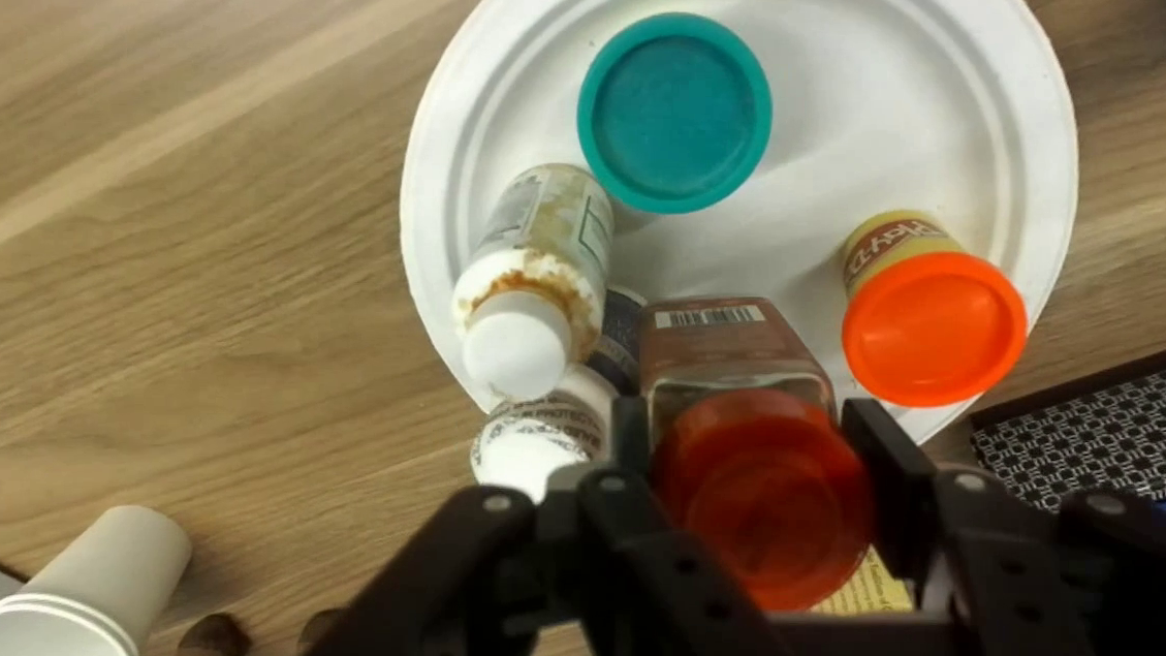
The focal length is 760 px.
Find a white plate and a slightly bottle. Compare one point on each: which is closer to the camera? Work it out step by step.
White plate: pixel (920, 95), depth ≈ 24.1 cm
Slightly bottle: pixel (530, 288), depth ≈ 20.0 cm
Compare the depths: 20.0 < 24.1
Answer: slightly bottle
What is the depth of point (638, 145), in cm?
20.6
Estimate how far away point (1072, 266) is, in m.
0.27
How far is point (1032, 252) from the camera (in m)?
0.25
